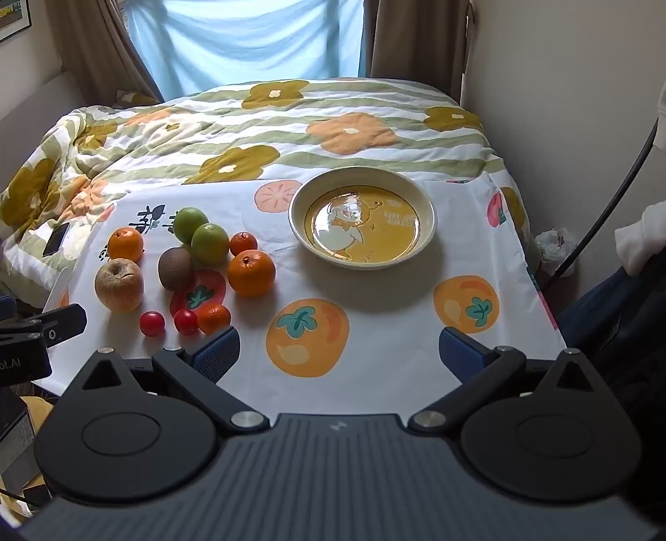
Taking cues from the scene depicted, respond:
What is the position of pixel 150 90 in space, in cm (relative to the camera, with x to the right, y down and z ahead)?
(-107.9, -96.9, 137.5)

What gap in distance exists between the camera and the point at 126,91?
52.53 inches

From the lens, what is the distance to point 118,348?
31.3 centimetres

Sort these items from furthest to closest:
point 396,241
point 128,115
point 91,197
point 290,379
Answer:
1. point 128,115
2. point 91,197
3. point 396,241
4. point 290,379

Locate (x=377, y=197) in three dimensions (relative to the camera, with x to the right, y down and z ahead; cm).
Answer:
(6.3, -9.2, 47.0)

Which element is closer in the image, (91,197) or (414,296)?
(414,296)

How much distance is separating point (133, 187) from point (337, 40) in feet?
4.102

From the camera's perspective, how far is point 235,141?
3.145ft

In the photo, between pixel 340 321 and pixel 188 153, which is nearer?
pixel 340 321

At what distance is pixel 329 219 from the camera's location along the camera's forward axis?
44.0 centimetres

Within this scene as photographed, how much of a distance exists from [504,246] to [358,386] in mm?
266

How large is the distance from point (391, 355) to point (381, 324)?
3.9 cm

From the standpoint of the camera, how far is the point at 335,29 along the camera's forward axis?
4.288 ft

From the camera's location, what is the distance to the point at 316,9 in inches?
47.58

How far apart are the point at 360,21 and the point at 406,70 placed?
14.76 inches

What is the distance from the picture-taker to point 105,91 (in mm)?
1261

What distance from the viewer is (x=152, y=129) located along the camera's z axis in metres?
1.021

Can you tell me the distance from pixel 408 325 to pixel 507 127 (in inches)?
42.62

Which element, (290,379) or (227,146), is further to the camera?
(227,146)

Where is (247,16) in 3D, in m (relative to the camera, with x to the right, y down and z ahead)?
(-0.460, -1.243, 1.196)

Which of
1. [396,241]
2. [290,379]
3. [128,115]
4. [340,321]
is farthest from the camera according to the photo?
[128,115]

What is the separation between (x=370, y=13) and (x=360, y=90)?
501 mm

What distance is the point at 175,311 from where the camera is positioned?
35.2 cm
